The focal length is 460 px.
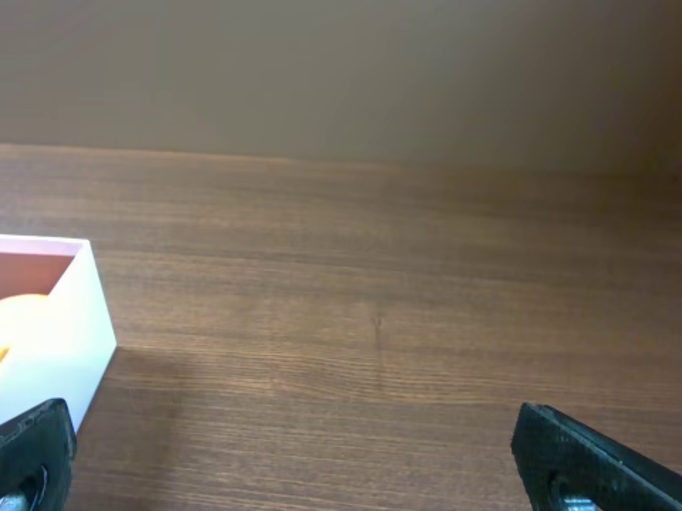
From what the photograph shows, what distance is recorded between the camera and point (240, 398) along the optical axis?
0.300 meters

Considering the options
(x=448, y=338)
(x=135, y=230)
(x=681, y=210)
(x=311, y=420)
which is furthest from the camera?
(x=681, y=210)

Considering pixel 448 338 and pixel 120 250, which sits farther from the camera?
pixel 120 250

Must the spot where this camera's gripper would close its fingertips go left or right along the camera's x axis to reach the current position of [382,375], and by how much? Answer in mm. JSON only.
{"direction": "right", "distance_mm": 37}

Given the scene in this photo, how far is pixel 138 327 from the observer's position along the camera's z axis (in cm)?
34.0

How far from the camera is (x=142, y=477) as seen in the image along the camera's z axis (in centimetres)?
24.9

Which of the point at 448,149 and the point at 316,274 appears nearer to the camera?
the point at 316,274

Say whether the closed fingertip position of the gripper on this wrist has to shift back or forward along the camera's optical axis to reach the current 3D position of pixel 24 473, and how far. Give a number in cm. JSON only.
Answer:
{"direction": "back", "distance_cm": 2.1}

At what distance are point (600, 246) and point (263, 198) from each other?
368 mm

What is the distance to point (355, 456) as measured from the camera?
0.905ft

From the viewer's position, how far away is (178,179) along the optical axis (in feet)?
1.776

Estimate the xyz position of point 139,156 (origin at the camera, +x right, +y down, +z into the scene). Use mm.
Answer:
(-263, -129, 583)

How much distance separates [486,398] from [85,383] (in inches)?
10.37

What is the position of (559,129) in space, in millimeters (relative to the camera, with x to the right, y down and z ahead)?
(285, -165, 626)

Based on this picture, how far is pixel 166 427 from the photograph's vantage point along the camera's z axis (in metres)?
0.275

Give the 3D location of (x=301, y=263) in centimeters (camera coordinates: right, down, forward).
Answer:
(-3.7, 0.7, 42.9)

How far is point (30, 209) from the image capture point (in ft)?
1.500

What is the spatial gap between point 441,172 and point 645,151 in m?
0.282

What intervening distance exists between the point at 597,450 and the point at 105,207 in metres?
0.498

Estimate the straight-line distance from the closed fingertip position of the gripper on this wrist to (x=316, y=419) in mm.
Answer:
211

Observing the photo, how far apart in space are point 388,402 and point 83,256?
0.214 meters

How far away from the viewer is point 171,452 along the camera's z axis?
0.864 ft

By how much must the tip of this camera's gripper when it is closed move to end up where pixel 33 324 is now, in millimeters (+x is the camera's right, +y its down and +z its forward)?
(-141, -1, 116)

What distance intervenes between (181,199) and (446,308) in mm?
308

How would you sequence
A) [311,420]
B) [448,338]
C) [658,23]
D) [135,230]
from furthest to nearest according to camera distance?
[658,23], [135,230], [448,338], [311,420]

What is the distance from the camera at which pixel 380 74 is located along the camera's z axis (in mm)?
565

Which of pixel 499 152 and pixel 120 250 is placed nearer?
pixel 120 250
